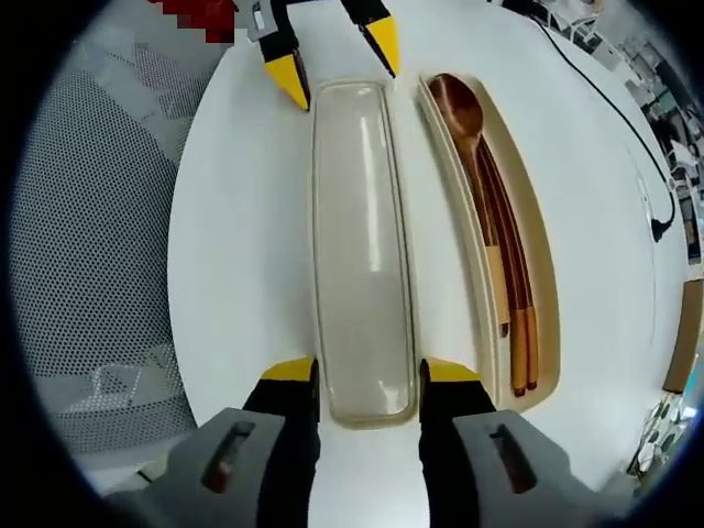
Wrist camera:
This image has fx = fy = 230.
Query: Distance of point (216, 382) from the lens?
(A) 239 mm
(B) 122 mm
Result: (B) 122 mm
Query: Estimate how far from the lens the lid at (359, 220) is.
(A) 203 mm
(B) 131 mm
(C) 315 mm
(D) 489 mm
Result: (B) 131 mm
Query: Guess how far point (521, 102) is from the lens.
(A) 104 mm
(B) 150 mm
Result: (B) 150 mm
Query: Would the spoon at (461, 106) be more than 70 mm from the camera in this shot?
(A) No
(B) Yes
Result: (B) Yes
Query: At what distance from the camera does point (417, 332) appear?
(A) 119 mm
(B) 634 mm
(C) 363 mm
(D) 208 mm
Result: (A) 119 mm
